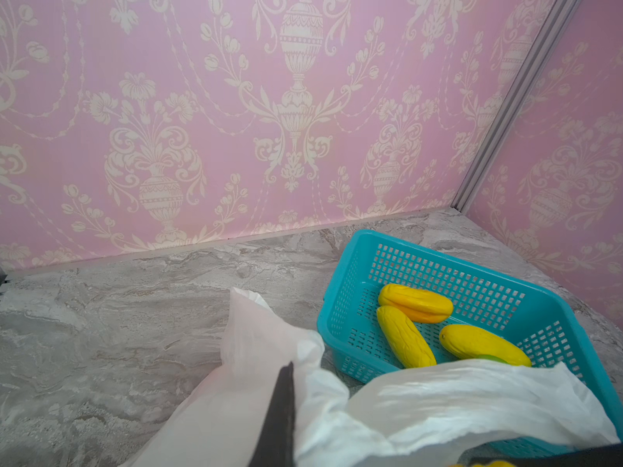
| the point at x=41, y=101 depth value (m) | 0.375 |
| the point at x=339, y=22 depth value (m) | 0.484 |
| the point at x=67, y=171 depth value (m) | 0.438 |
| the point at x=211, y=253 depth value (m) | 0.584 |
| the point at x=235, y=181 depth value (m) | 0.578 |
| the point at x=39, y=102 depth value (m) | 0.375 |
